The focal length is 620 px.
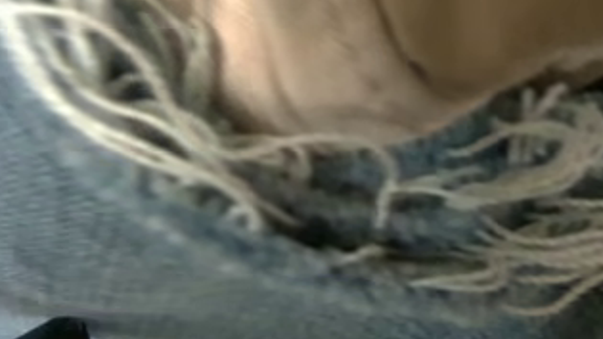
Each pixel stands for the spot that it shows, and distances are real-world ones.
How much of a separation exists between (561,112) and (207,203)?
0.053m

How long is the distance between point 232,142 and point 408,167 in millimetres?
26

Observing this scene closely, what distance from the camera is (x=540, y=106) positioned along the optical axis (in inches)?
3.22

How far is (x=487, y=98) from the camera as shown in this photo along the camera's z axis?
0.270 ft

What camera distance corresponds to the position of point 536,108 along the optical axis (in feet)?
0.269

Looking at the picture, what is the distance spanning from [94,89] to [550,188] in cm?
6.8

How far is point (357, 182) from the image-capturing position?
0.298ft

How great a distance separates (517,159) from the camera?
0.276ft

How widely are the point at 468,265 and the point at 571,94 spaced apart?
2.9 cm

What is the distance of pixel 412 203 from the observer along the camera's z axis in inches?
3.50

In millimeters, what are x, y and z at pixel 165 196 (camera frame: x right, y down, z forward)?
(-20, 4, 98)

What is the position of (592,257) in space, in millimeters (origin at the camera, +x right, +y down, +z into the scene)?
(41, 12, 84)

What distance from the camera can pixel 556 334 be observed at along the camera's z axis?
9.1 cm

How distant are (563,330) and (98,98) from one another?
77 millimetres

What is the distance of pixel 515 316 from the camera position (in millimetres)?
91

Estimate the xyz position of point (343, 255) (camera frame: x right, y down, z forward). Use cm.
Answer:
(0.7, 1.3, 9.4)

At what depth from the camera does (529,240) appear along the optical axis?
0.283 ft
